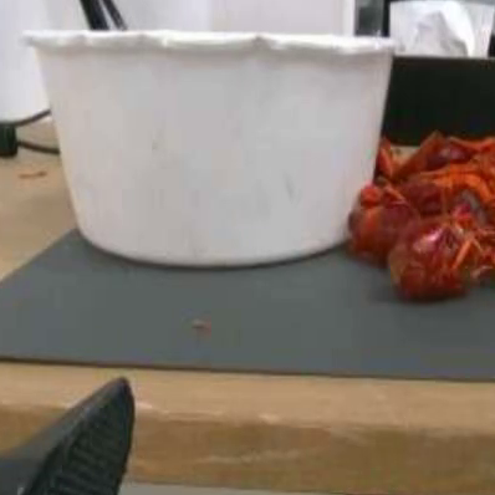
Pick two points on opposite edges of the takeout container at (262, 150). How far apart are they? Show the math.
Real span ~ 18.1 cm
Opposite edges: (59, 145), (375, 154)
Span in the image = sqrt((375 - 59)**2 + (154 - 145)**2) = 316 px
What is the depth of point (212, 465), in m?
0.218
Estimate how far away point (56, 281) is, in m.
0.322
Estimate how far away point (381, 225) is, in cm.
33.6
